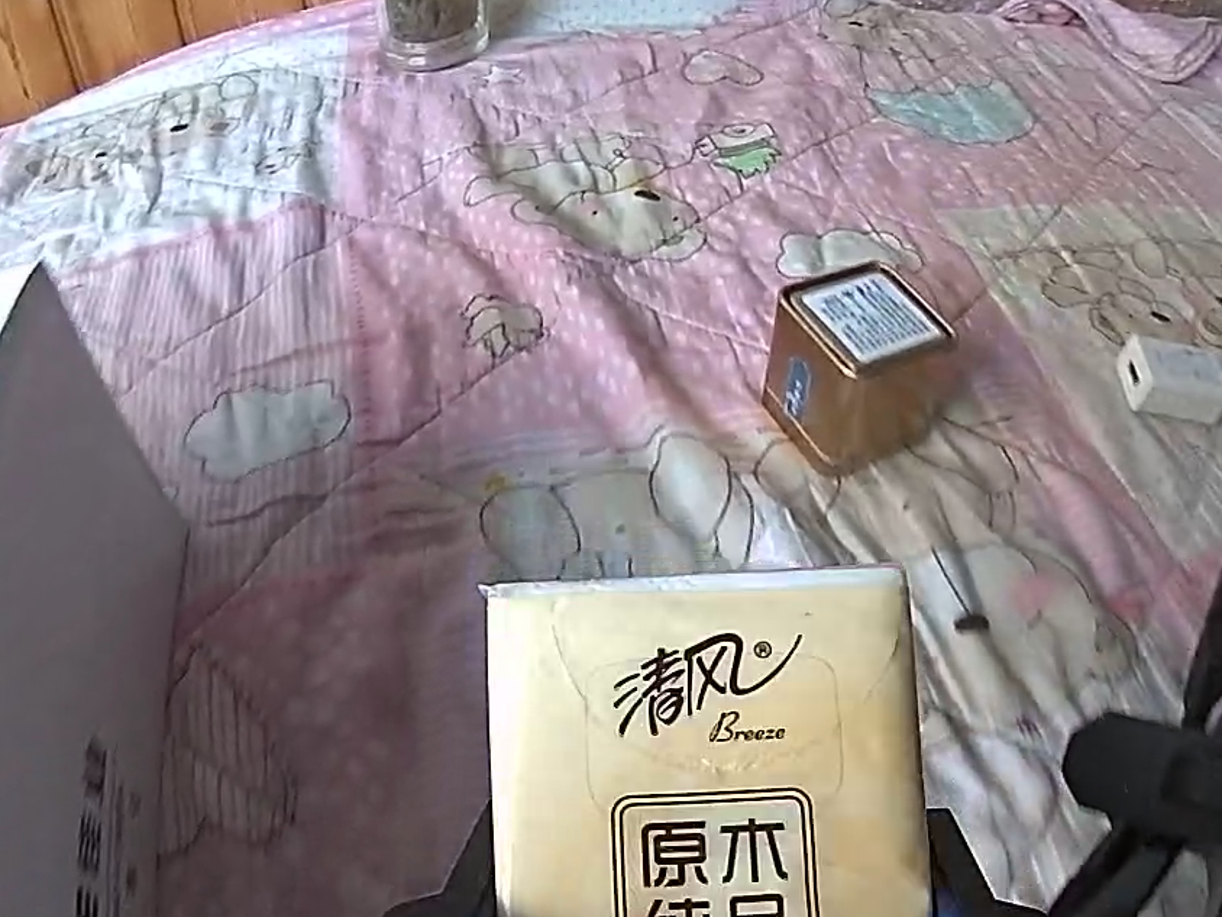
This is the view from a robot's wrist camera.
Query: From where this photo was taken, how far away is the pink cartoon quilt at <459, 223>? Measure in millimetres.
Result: Approx. 366 millimetres
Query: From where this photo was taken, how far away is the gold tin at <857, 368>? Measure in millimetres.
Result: Approx. 267 millimetres
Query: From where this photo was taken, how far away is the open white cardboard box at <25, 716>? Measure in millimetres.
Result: Approx. 154 millimetres
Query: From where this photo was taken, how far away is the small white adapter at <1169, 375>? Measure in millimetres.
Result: Approx. 328 millimetres
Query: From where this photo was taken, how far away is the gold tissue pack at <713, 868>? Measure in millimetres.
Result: Approx. 96 millimetres
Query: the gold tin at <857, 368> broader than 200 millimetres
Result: No
